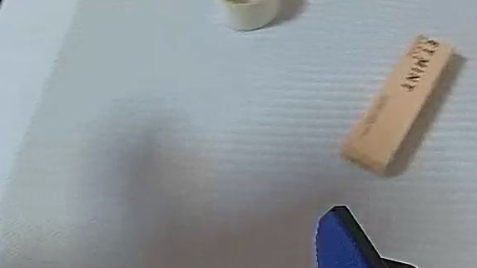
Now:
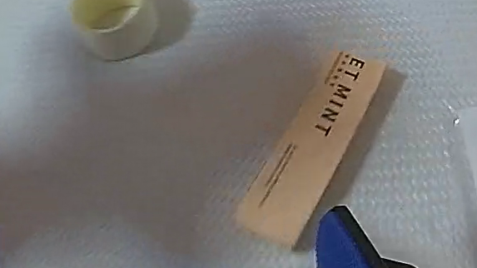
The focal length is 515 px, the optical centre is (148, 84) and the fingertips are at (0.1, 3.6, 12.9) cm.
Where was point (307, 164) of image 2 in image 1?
[396, 111]
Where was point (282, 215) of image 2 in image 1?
[377, 148]
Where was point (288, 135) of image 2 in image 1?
[382, 89]
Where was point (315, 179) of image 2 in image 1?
[401, 123]
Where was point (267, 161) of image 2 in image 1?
[367, 106]
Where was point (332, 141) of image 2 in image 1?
[414, 97]
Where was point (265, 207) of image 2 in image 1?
[365, 139]
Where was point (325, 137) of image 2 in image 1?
[409, 93]
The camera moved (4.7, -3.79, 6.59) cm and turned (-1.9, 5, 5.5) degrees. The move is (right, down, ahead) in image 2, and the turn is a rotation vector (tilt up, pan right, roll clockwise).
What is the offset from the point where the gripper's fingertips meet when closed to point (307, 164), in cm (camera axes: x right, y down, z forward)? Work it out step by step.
In image 1: (396, 111)
Lens distortion: noticeable, but triangulation still works here
Without the rotation = (396, 111) rotated by (1.9, -5, -5.5) degrees = (343, 72)
Parallax in y = 72 - 164 = -92 px
Pixels from centre = 72 - 84 = -12 px
Depth = (focal length · move down - pixels from centre · move ahead) / parallax = (515 · (-3.79) - (-12) · 6.59) / (-92) = (-1951.85 - (-79.08)) / (-92) = -1872.77 / (-92) = 20.4 cm
Right of the camera ≈ 6.6 cm
Down from the camera ≈ 3.3 cm
From the fingertips = (right, down, depth) - fingertips = (6.6, 3.3, 20.4) - (0.1, 3.6, 12.9) = (6.5, -0.3, 7.5) cm
Between the fingers? no
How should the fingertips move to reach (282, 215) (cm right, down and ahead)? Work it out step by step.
In image 1: (377, 148)
Lens distortion: noticeable, but triangulation still works here
Without the rotation = (377, 148) rotated by (1.9, -5, -5.5) degrees = (329, 110)
Parallax in y = 110 - 215 = -105 px
Pixels from centre = 110 - 84 = 26 px
Depth = (focal length · move down - pixels from centre · move ahead) / parallax = (515 · (-3.79) - 26 · 6.59) / (-105) = (-1951.85 - 171.34) / (-105) = -2123.19 / (-105) = 20.2 cm
Right of the camera ≈ 5.5 cm
Down from the camera ≈ 5.4 cm
From the fingertips = (right, down, depth) - fingertips = (5.5, 5.4, 20.2) - (0.1, 3.6, 12.9) = (5.4, 1.8, 7.3) cm
Between the fingers? no
